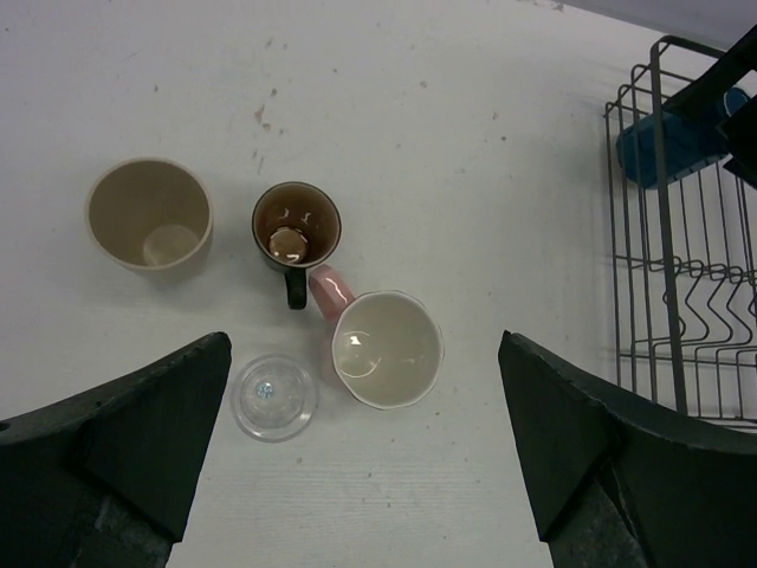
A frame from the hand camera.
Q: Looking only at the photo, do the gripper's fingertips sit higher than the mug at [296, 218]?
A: no
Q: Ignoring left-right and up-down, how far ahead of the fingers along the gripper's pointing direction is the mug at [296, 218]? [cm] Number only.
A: 23.5
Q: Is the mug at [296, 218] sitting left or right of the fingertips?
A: left
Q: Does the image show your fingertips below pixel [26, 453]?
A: no
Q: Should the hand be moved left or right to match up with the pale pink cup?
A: right
